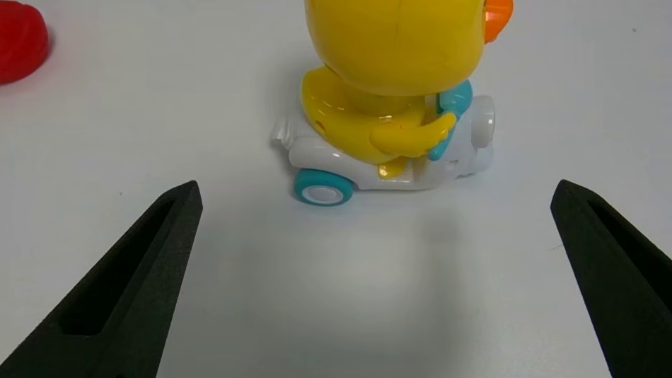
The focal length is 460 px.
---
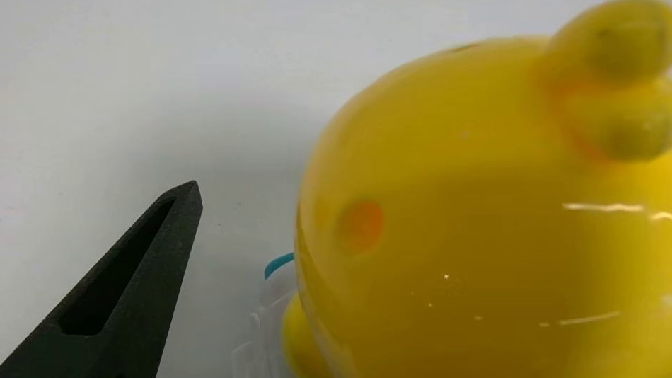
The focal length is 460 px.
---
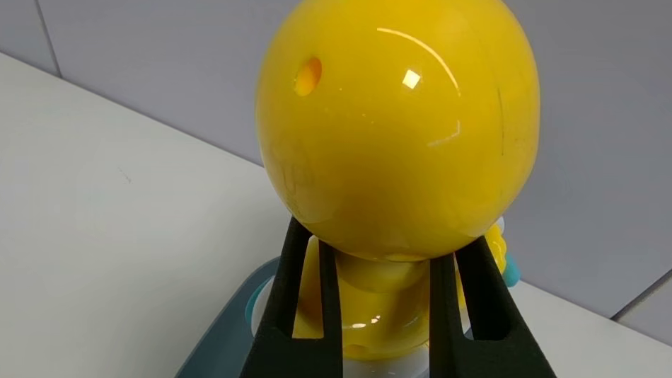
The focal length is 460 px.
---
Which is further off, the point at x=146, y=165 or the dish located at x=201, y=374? the point at x=146, y=165
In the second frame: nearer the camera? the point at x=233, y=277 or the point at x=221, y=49 the point at x=233, y=277
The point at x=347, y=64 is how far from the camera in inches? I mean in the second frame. around 7.3 inches
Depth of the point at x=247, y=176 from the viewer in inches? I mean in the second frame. around 6.5 inches
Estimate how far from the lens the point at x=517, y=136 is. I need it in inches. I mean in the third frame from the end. around 8.7 inches
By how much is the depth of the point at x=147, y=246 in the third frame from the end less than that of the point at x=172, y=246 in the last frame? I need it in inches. 6.5 inches
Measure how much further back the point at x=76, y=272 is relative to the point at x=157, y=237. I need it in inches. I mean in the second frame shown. around 2.2 inches
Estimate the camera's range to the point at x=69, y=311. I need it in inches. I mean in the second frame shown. around 3.0 inches
